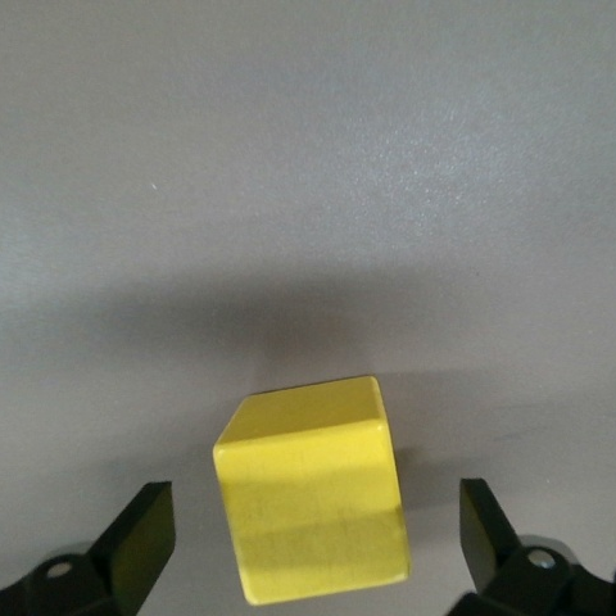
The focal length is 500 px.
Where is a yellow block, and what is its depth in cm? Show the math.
Position in the image: (304, 462)
Endpoints: (224, 505), (395, 476)
Apparent size = √((395 - 224)² + (505 - 476)²) = 173 px
Actual size ≈ 5.0 cm
Depth = focal length × actual size / apparent size = 500 × 5.0 / 173 = 14.5 cm
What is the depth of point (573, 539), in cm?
19.1
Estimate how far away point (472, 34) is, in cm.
16.7
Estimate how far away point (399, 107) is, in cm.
17.0
